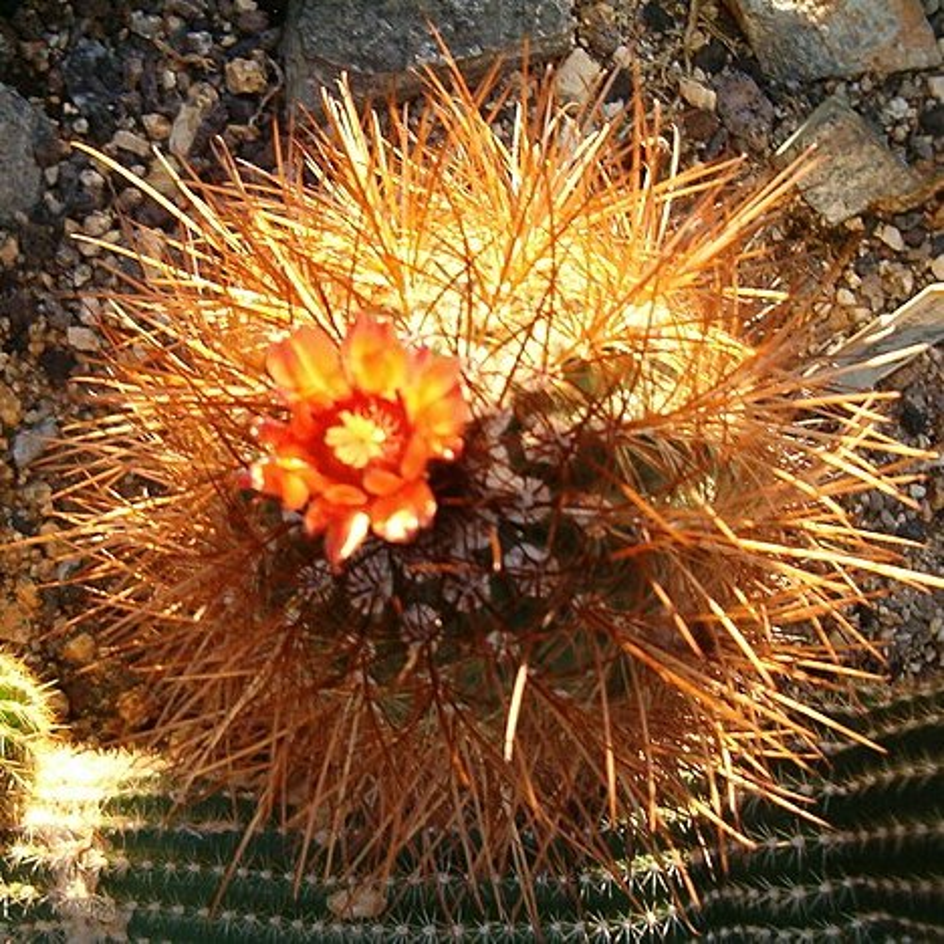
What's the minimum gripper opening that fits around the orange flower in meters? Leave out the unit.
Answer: 0.040
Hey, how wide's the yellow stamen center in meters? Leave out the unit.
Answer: 0.012
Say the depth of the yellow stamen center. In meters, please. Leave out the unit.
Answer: 0.447
